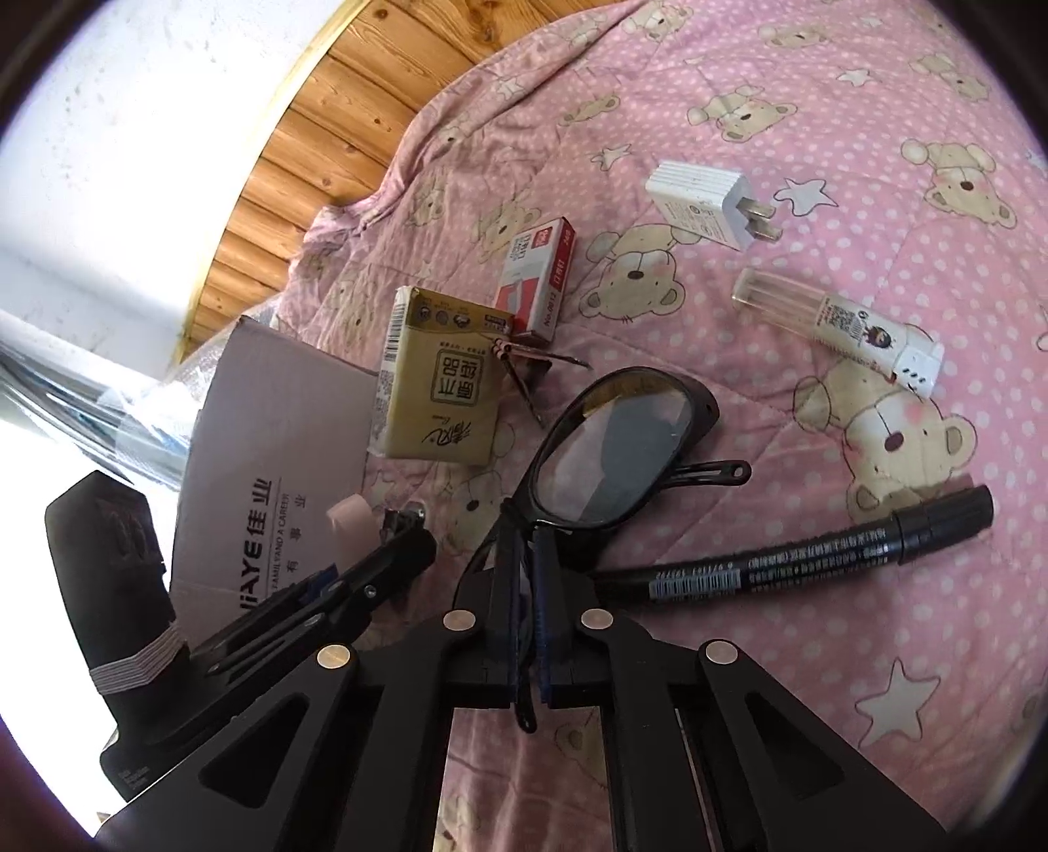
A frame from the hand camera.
- Could you tell me the width of the tissue pack near (439,387)? A rough figure will do.
- 6 cm.
- How far apart are the black marker near (805,558) and the white plug adapter near (708,196) in real space, point to point? A rough figure will do.
- 13 cm.
- Distance from camera: which is greater, the white plug adapter near (708,196) or the rose binder clip near (517,354)?
- The rose binder clip.
